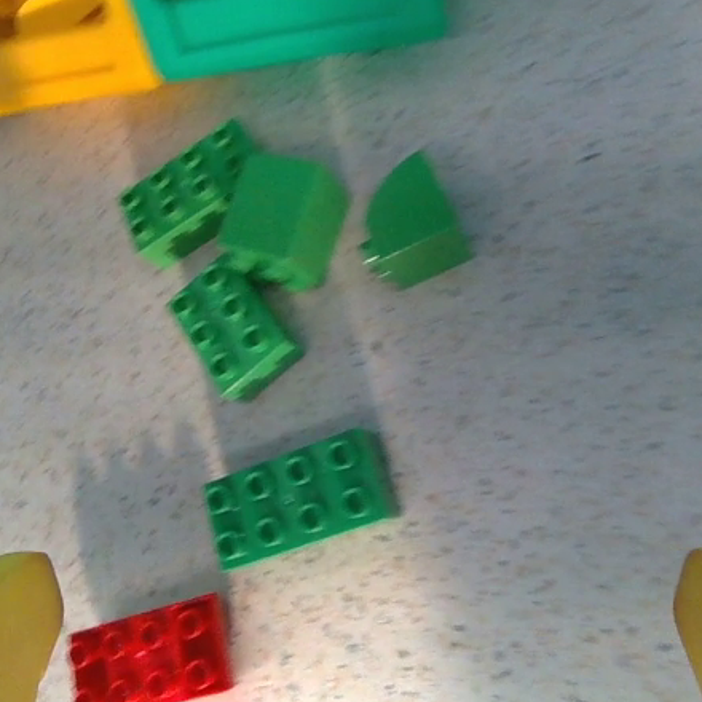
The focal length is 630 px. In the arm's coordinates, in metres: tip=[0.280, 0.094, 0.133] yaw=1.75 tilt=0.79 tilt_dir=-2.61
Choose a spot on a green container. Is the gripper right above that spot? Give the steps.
Green container: at (214, 18)
Where the gripper would land: (488, 552)
Offset right in the image ≈ -0.085 m
Offset up in the image ≈ 0.197 m
Image right, in the arm's axes = (cos(yaw), sin(yaw)) = (cos(1.75), sin(1.75)) = (-0.178, 0.984)
Image up, in the arm's axes = (-sin(yaw), cos(yaw)) = (-0.984, -0.178)
Move = offset right × image right + offset up × image up = -0.085 × (-0.178, 0.984) + 0.197 × (-0.984, -0.178) = (-0.179, -0.119) m
New position = tip + move = (0.280, 0.094) + (-0.179, -0.119) = (0.101, -0.025) m
Length of the move = √((-0.179)² + (-0.119)²) = 0.215 m
Lined up (within 0.02 m)? 0.215 ≥ 0.02, so no
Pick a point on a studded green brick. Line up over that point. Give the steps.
Studded green brick: at (327, 489)
Where the gripper would land: (488, 552)
Offset right in the image ≈ -0.048 m
Offset up in the image ≈ 0.020 m
Image right, in the arm's axes = (cos(yaw), sin(yaw)) = (cos(1.75), sin(1.75)) = (-0.178, 0.984)
Image up, in the arm's axes = (-sin(yaw), cos(yaw)) = (-0.984, -0.178)
Move = offset right × image right + offset up × image up = -0.048 × (-0.178, 0.984) + 0.020 × (-0.984, -0.178) = (-0.011, -0.051) m
New position = tip + move = (0.280, 0.094) + (-0.011, -0.051) = (0.269, 0.043) m
Length of the move = √((-0.011)² + (-0.051)²) = 0.052 m
Lined up before the move (within 0.02 m)? 0.052 ≥ 0.02, so no
